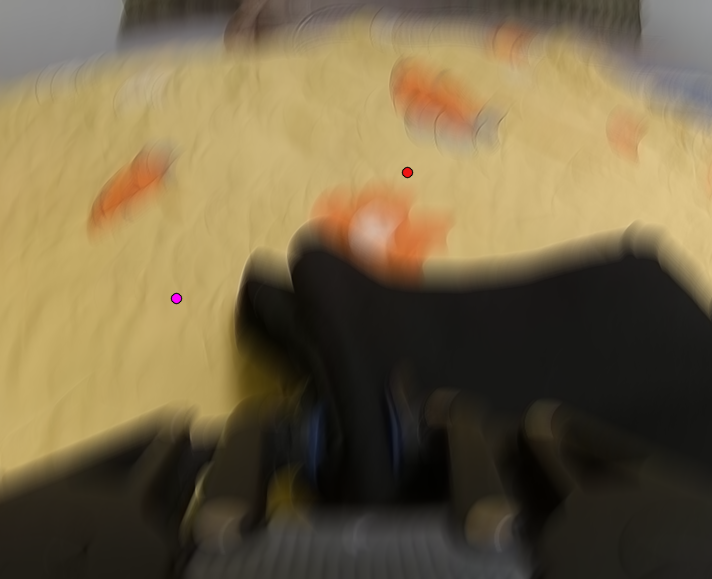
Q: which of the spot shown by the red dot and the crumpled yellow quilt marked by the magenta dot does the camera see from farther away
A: spot shown by the red dot
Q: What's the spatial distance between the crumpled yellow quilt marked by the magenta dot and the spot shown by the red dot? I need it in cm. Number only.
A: 22.2
